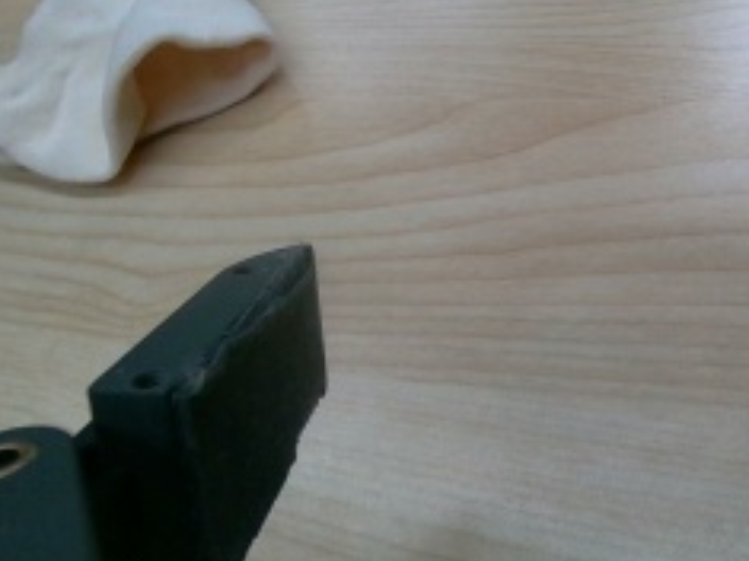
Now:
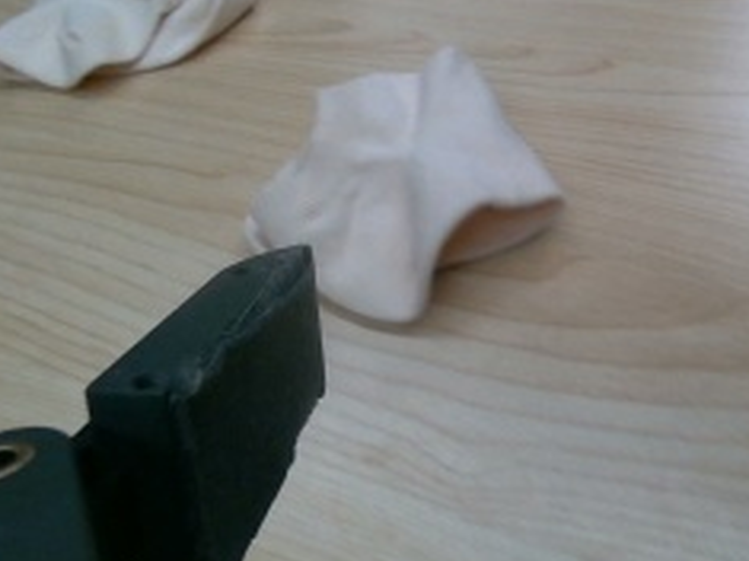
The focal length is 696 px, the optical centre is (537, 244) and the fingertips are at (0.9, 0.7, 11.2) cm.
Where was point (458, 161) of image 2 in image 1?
[157, 15]
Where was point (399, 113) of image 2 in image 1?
out of view
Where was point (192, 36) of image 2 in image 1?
out of view
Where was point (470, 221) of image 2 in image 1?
[151, 60]
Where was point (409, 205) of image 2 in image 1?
[113, 69]
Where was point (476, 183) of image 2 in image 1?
[167, 28]
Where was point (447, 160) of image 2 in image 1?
[146, 17]
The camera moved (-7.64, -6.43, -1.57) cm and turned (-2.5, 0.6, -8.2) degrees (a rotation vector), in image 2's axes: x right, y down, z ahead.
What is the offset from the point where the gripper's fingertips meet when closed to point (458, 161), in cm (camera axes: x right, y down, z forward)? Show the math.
Match in image 1: (157, 15)
Lens distortion: small
Corrected for the turn = (157, 15) rotated by (2.5, -0.6, 8.2) degrees = (181, -74)
Disparity in x = 181 - 458 = -277 px
Pixels from centre = 181 - 537 = -356 px
Depth = (focal length * move right - pixels from centre * move ahead) / disparity = (696 * (-7.64) - (-356) * (-1.57)) / (-277) = (-5317.44 - 558.92) / (-277) = -5876.36 / (-277) = 21.2 cm
Right of the camera = (x - centre x) * depth / focal length = (458 - 537) * 21.2 / 696 = -2.4 cm
Down from the camera = (y - centre y) * depth / focal length = (161 - 244) * 21.2 / 696 = -2.5 cm
From the fingertips = (right, down, depth) - fingertips = (-2.4, -2.5, 21.2) - (0.9, 0.7, 11.2) = (-3.3, -3.2, 10.0) cm
Is that point where the fingertips would close? no
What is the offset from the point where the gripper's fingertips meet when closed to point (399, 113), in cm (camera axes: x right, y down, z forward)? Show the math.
Match in image 1: out of view, so can't triangulate
Estimated depth: about 23.2 cm
Right of the camera = (x - centre x) * depth / focal length = (399 - 537) * 23.2 / 696 = -4.6 cm
Down from the camera = (y - centre y) * depth / focal length = (113 - 244) * 23.2 / 696 = -4.4 cm
From the fingertips = (right, down, depth) - fingertips = (-4.6, -4.4, 23.2) - (0.9, 0.7, 11.2) = (-5.5, -5.1, 12.0) cm
Is that point where the fingertips would close? no
